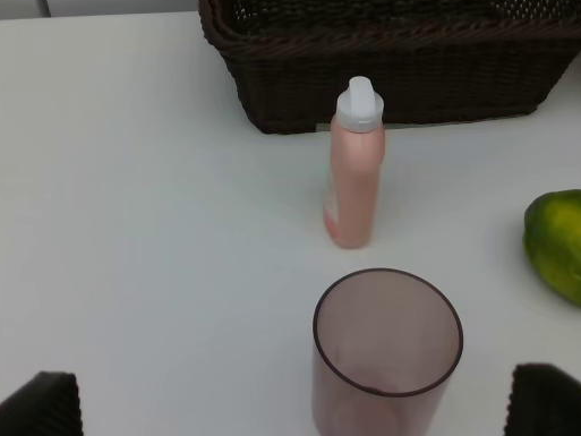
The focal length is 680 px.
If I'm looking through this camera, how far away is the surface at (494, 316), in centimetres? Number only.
44.0
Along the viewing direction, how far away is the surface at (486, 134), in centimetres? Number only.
55.1
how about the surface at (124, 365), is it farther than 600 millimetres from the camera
No
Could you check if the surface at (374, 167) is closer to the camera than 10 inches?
No
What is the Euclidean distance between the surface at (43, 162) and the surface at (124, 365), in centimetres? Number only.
19.1
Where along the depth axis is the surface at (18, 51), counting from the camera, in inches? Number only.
23.9
